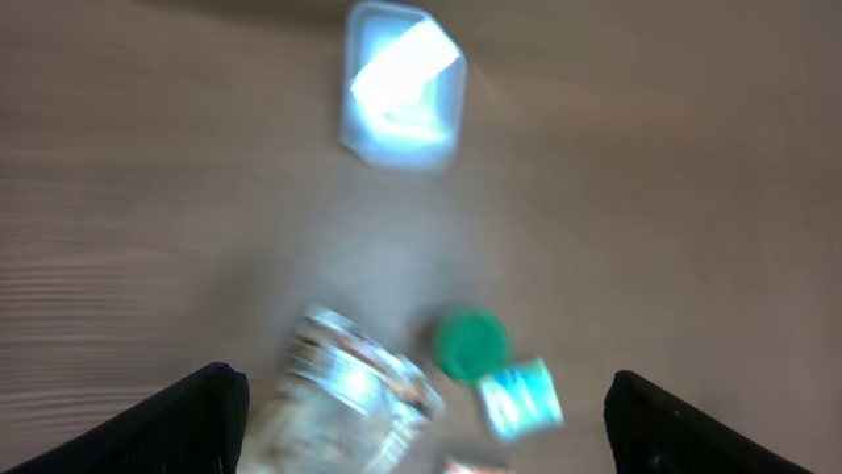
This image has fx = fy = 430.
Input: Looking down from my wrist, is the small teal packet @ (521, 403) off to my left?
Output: no
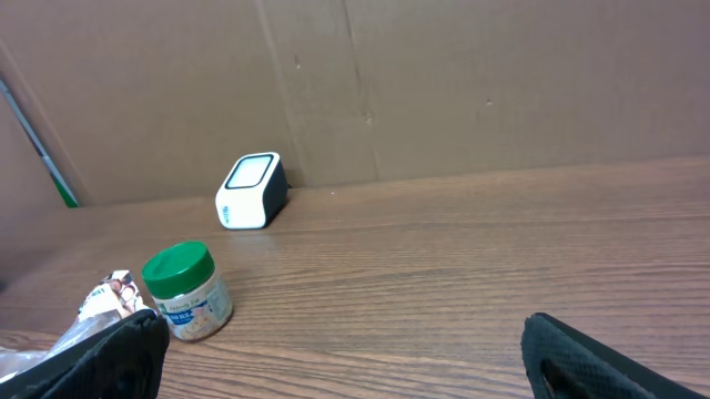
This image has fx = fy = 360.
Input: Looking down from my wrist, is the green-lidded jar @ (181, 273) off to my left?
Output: yes
